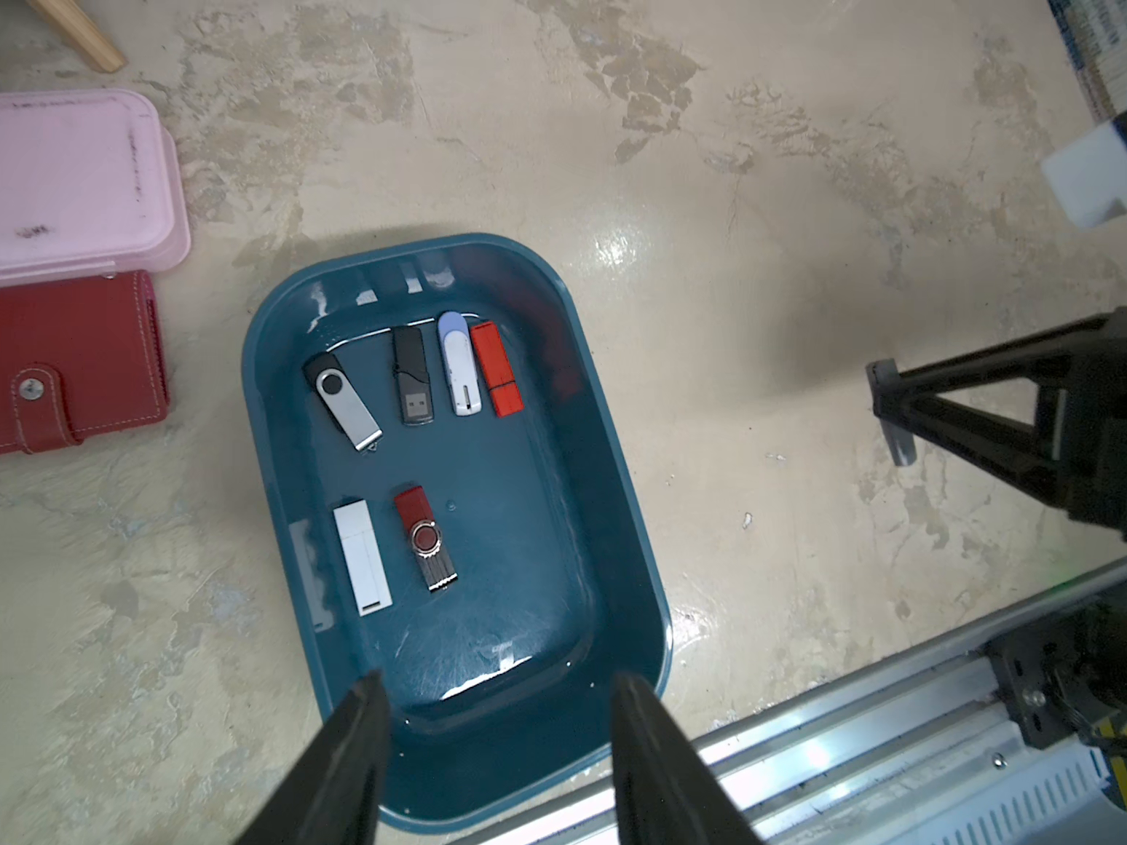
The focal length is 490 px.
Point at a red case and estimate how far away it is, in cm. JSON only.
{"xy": [68, 335], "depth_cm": 24.5}
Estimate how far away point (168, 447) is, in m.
0.262
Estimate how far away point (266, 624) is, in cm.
25.9
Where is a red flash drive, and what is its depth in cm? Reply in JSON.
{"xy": [494, 365], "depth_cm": 29.9}
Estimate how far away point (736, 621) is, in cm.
31.9
